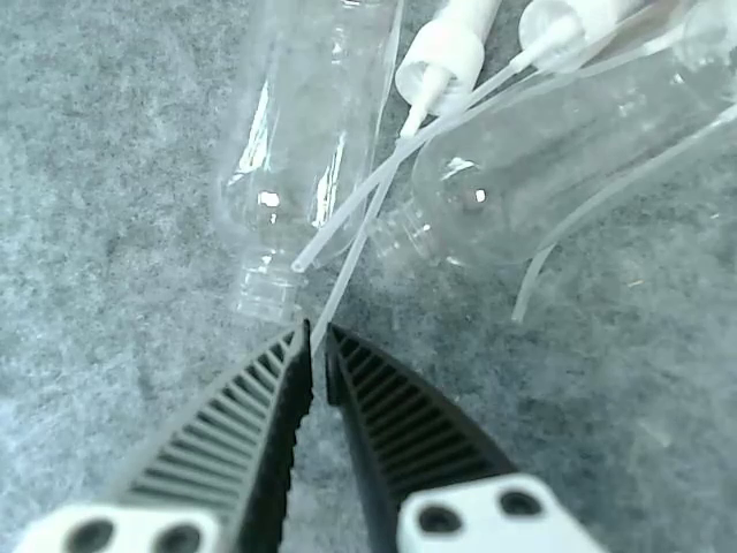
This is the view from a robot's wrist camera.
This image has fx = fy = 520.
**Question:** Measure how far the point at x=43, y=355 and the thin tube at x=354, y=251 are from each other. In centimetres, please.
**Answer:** 10

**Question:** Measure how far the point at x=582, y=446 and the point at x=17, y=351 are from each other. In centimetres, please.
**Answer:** 17

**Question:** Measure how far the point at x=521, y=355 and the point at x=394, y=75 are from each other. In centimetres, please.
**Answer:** 10

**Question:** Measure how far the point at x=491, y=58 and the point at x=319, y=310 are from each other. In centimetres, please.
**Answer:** 11

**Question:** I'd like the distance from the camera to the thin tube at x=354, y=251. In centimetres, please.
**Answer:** 16

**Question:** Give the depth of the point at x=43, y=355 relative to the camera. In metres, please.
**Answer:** 0.16

